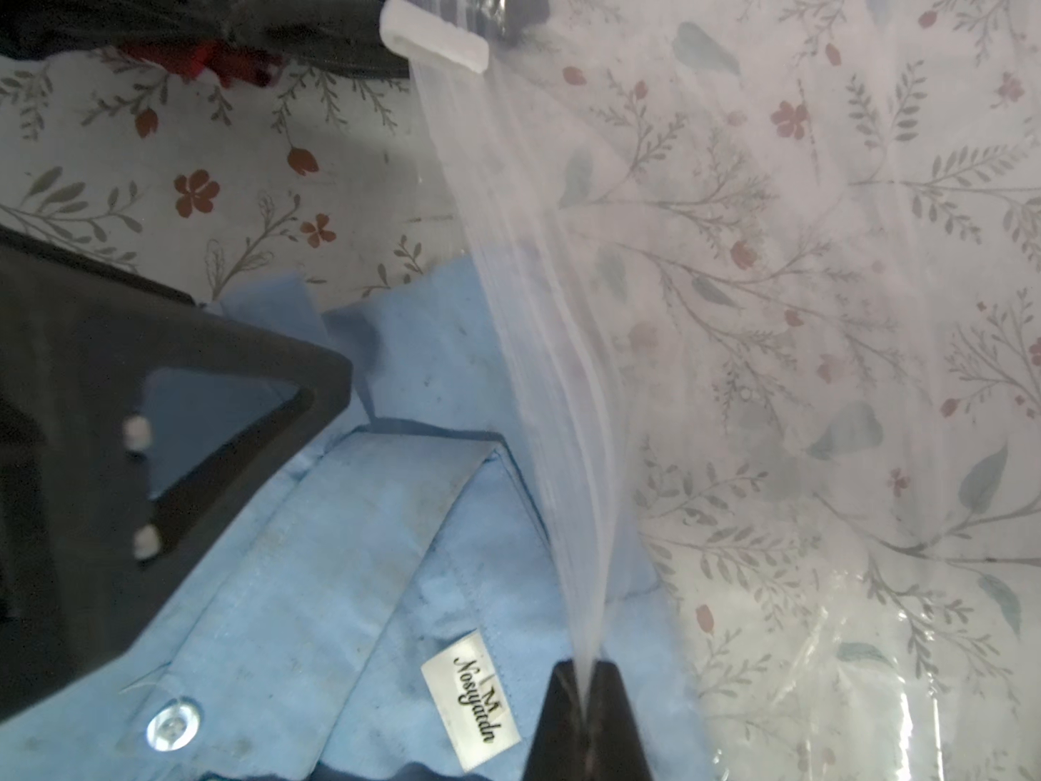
Determine the physical width of the neck label @ column 473, row 701.
around 0.020 meters

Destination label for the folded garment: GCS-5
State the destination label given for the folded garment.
The destination label for the folded garment is GCS-5.

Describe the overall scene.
A light blue garment with a snap button lies on a white surface patterned with leaves and reddish flowers. A clear plastic bag with a white slider stretches across the view, gathered at the tips of a dark gripper. Another black mechanical part reaches in from the left.

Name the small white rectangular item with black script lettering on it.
A clothing label

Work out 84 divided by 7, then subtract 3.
9

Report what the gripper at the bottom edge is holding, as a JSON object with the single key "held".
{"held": "clear plastic bag"}

